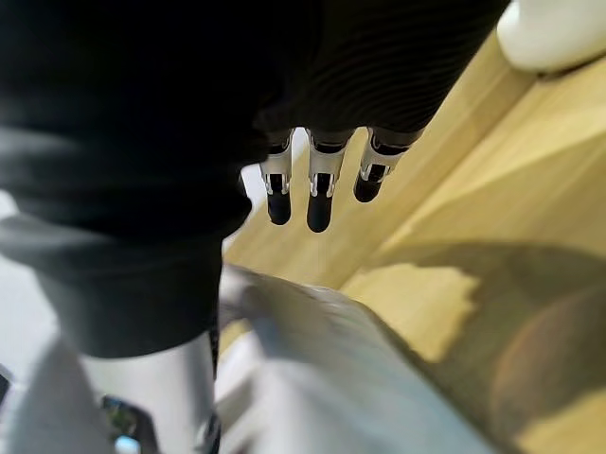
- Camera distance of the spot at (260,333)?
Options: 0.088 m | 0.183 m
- 0.088 m
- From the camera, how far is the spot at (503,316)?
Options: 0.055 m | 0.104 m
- 0.104 m
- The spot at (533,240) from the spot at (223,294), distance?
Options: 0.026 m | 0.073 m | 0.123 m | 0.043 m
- 0.123 m
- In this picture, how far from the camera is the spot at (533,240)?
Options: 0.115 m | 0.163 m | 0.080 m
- 0.115 m
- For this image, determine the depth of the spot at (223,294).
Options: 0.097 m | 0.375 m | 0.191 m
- 0.097 m
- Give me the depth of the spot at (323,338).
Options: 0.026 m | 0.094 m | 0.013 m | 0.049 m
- 0.094 m
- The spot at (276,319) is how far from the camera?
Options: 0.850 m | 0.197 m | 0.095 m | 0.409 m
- 0.095 m
